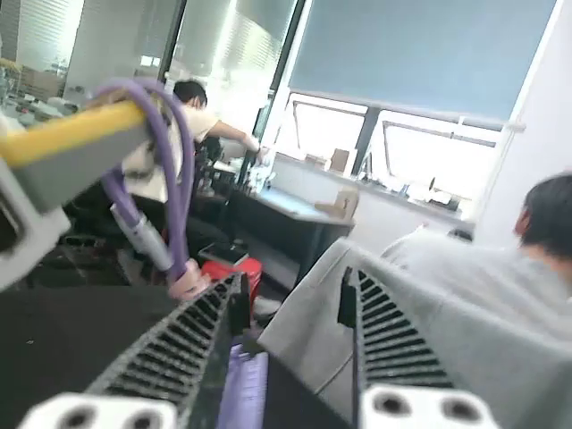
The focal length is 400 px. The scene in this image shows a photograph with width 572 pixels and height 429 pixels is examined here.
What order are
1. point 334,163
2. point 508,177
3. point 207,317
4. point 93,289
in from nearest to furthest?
point 207,317
point 93,289
point 508,177
point 334,163

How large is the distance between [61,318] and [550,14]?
2.615 metres

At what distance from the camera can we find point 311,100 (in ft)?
10.327

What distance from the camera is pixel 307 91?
123.97 inches

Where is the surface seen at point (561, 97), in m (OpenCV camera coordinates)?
(1.440, -0.575, 2.072)

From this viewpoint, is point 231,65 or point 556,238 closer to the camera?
point 556,238

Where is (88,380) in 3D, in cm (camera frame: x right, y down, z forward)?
(-22.4, 19.8, 47.5)

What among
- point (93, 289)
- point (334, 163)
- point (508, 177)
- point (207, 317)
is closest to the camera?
point (207, 317)

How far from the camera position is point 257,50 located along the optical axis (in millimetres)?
3540

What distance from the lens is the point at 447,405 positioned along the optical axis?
3.06 inches

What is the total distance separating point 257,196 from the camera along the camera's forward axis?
2716mm

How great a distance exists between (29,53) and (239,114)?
5.388ft

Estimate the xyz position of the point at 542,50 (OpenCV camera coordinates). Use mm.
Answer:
(1391, -846, 2143)

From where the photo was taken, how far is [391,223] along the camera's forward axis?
106.25 inches

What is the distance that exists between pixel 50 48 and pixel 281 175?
178.6 centimetres

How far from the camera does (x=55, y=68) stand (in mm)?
2507

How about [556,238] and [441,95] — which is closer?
[556,238]

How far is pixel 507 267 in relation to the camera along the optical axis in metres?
0.634

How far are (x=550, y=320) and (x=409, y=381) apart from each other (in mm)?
621

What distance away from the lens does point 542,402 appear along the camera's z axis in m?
0.499

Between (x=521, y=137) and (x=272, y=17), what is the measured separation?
226.7 centimetres

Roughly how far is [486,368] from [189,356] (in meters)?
0.536

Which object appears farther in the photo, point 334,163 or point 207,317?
point 334,163
